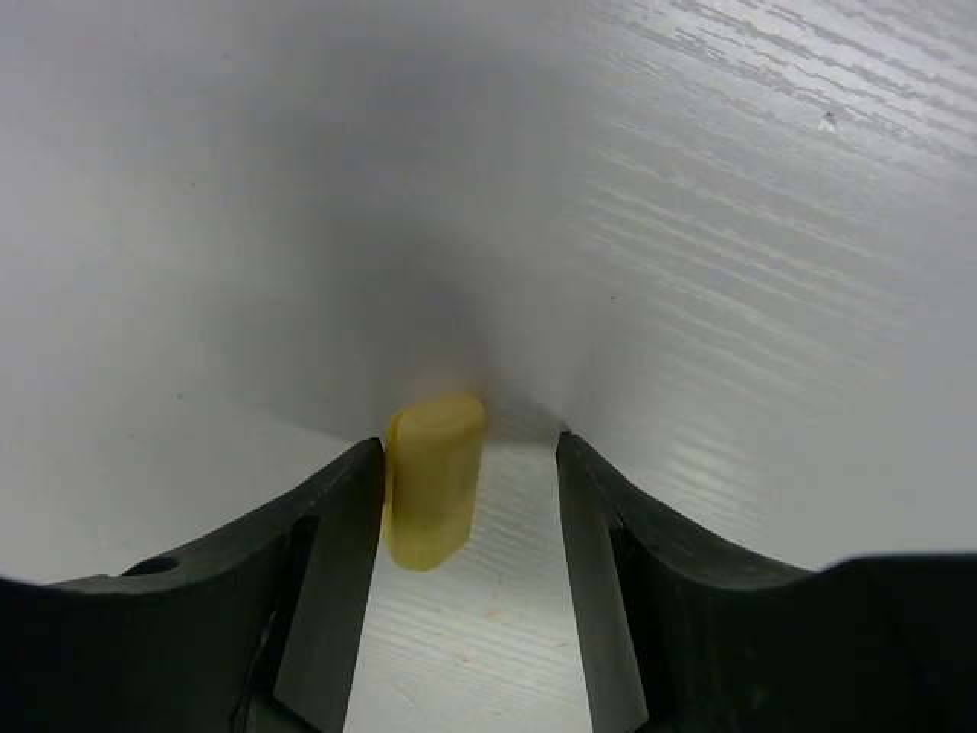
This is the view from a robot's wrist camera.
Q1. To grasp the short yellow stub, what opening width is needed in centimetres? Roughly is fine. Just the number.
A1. 2

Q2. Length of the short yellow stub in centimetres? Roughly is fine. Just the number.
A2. 4

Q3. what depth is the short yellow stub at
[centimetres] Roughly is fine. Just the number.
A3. 13

